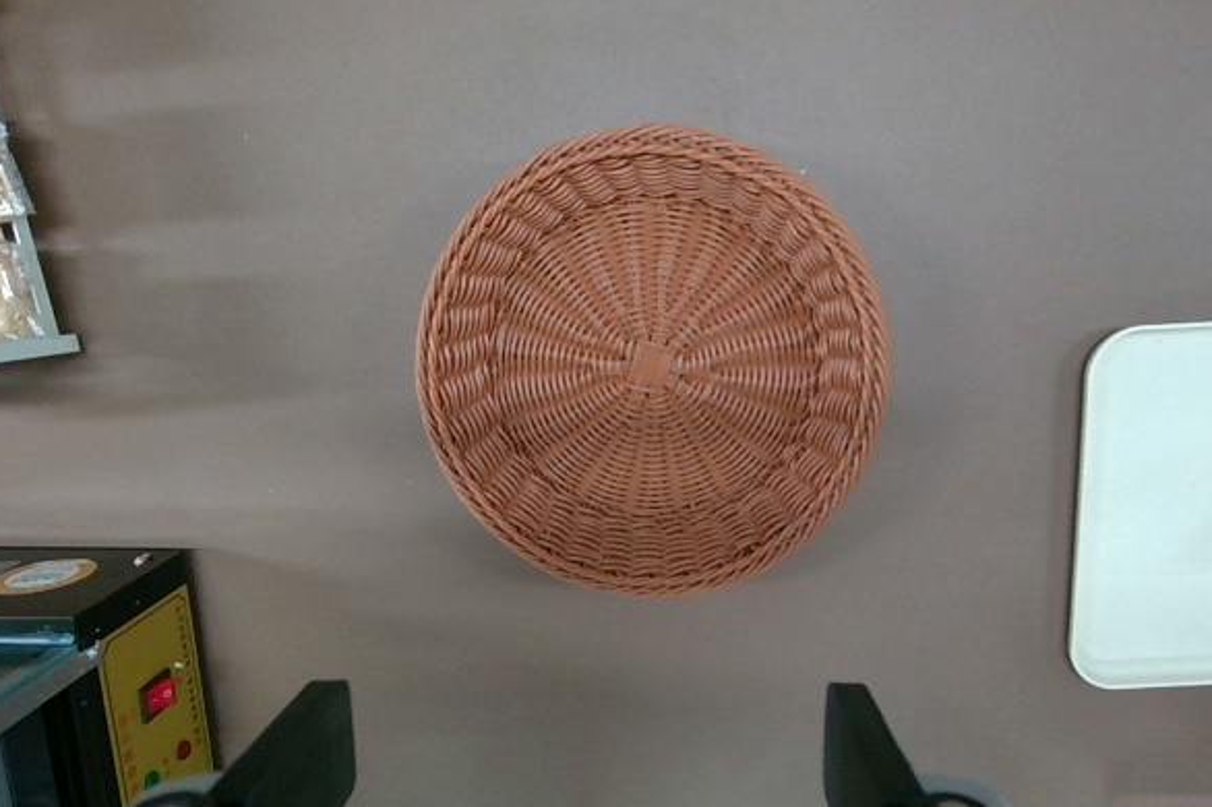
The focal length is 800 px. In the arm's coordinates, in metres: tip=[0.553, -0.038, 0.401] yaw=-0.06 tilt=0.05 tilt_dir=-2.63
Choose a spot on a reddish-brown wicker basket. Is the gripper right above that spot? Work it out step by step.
Reddish-brown wicker basket: at (652, 363)
Spot straight below the gripper: (658, 403)
Offset right in the picture ≈ -0.004 m
Offset up in the picture ≈ 0.028 m
Picture right, in the arm's axes = (cos(yaw), sin(yaw)) = (cos(-0.06), sin(-0.06)) = (0.998, -0.060)
Picture up, in the arm's axes = (-sin(yaw), cos(yaw)) = (0.060, 0.998)
Move = offset right × picture right + offset up × picture up = -0.004 × (0.998, -0.060) + 0.028 × (0.060, 0.998) = (-0.002, 0.028) m
New position = tip + move = (0.553, -0.038) + (-0.002, 0.028) = (0.551, -0.010) m
Distance to move = √((-0.002)² + 0.028²) = 0.028 m
Lined up (within 0.02 m)? 0.028 ≥ 0.02, so no
